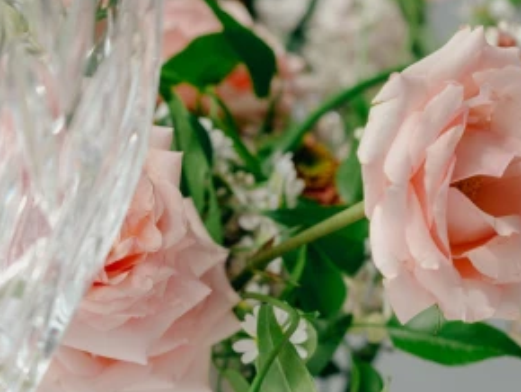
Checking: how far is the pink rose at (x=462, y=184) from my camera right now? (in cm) 61.6
